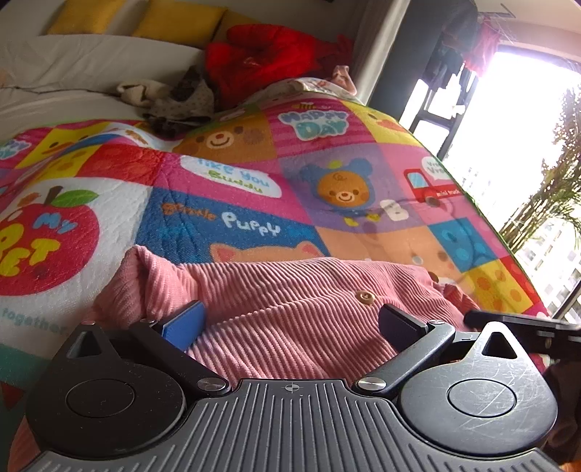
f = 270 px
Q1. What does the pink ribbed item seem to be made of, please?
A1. Fabric, possibly corduroy.

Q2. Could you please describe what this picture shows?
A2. A black gripper is at a pink ribbed garment lying on a colourful cartoon-patterned cover, with yellow cushions and a bright red item behind it and a bright window and a plant to the right.

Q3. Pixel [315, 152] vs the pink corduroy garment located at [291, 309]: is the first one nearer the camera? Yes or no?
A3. no

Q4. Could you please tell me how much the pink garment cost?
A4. Sorry, the photo can't show its price.

